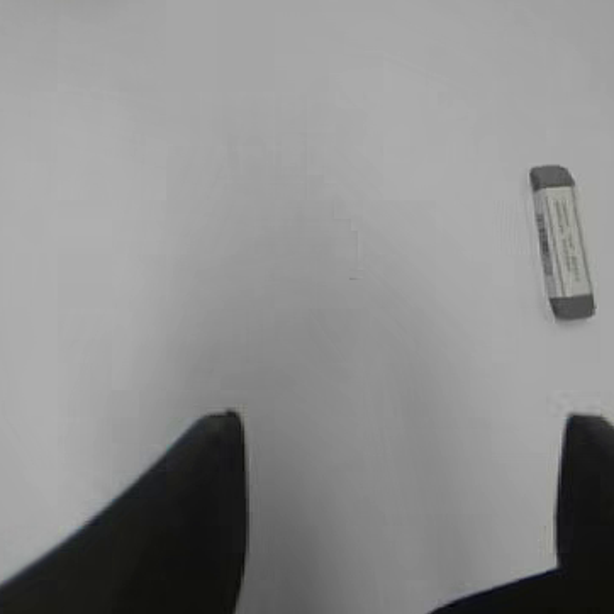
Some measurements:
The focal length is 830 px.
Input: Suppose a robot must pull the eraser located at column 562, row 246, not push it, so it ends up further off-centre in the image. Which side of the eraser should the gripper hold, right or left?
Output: right
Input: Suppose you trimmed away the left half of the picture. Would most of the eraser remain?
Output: yes
